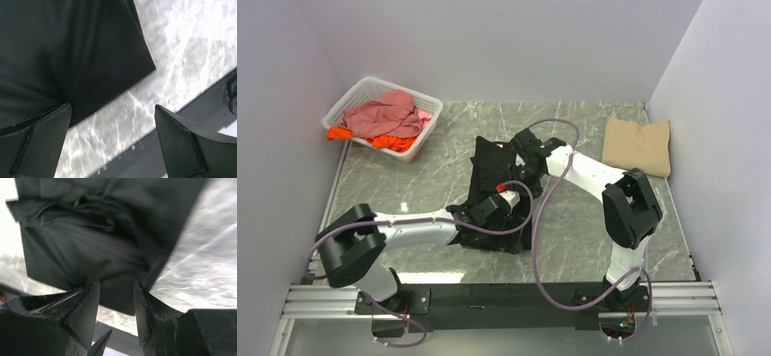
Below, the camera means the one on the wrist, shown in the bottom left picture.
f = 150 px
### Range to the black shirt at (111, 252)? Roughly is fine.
Approximately 191 mm

